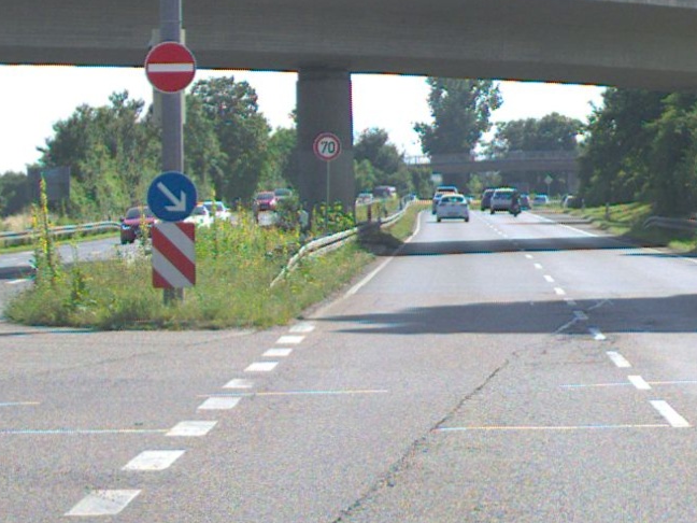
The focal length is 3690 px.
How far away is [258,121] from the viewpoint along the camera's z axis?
42951 millimetres

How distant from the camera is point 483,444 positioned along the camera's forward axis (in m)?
22.4

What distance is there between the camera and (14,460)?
70.1ft

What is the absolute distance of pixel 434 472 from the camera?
2038cm

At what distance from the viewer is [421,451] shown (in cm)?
2210

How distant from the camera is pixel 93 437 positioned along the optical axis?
23.3 metres

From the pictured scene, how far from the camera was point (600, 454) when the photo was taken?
70.5 ft
